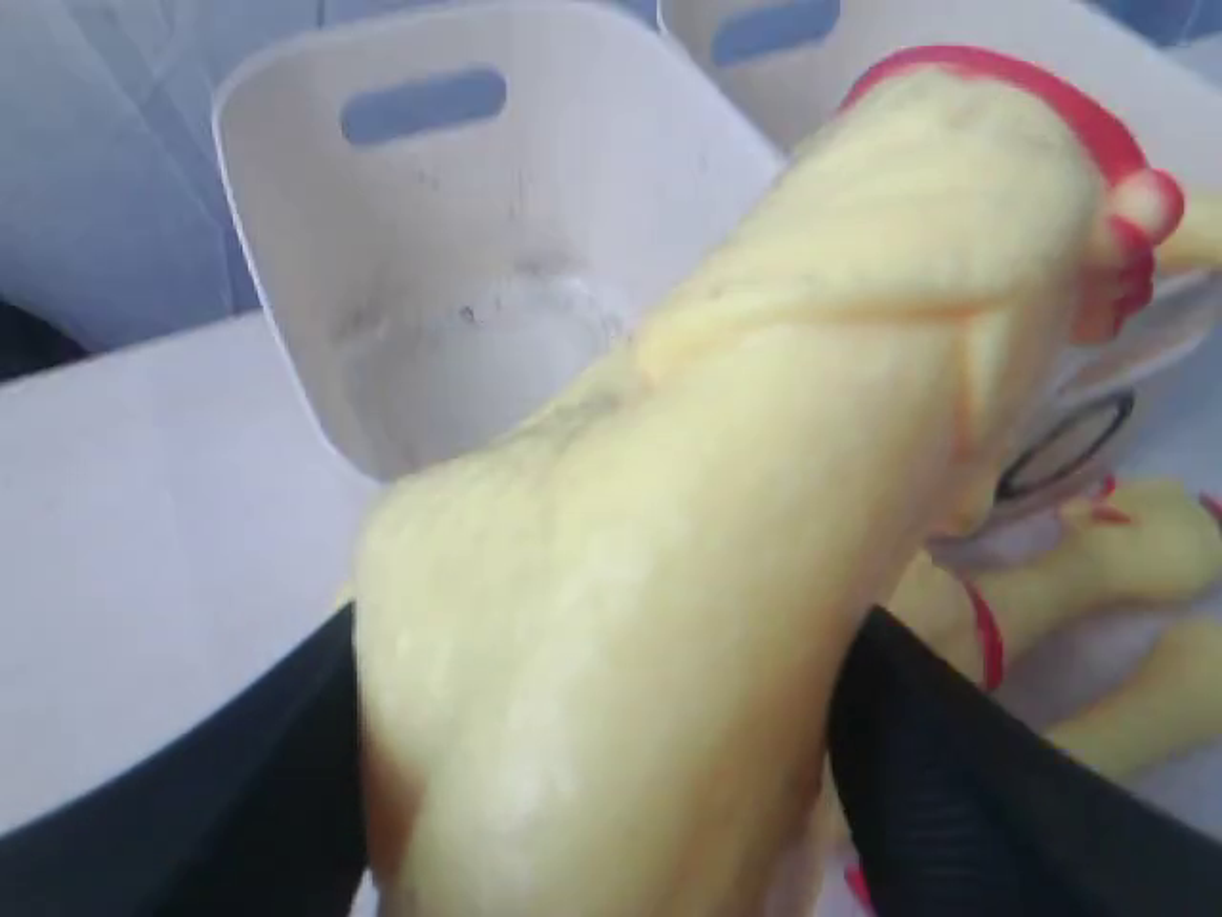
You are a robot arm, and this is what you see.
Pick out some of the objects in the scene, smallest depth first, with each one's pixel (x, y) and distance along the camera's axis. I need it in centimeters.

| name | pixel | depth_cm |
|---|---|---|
| white plastic bin | [445, 214] | 45.9 |
| white plastic bin | [787, 65] | 48.9 |

